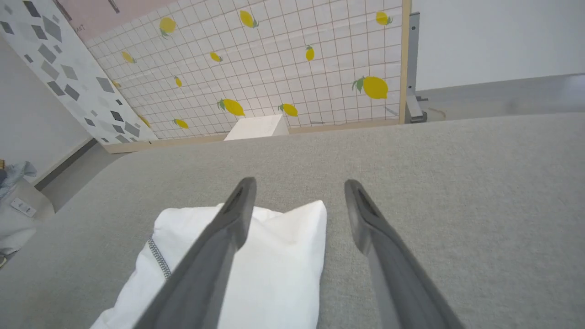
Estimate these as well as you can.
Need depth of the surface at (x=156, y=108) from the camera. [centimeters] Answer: 111.7
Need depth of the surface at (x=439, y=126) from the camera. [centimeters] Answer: 32.4
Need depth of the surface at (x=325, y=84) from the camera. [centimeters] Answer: 81.9
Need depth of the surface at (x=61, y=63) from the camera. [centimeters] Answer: 104.2
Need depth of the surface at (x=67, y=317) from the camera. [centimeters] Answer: 24.2
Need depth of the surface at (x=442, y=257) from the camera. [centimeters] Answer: 18.4
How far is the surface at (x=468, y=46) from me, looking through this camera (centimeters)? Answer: 75.8
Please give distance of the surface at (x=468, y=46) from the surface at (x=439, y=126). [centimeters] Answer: 68.5
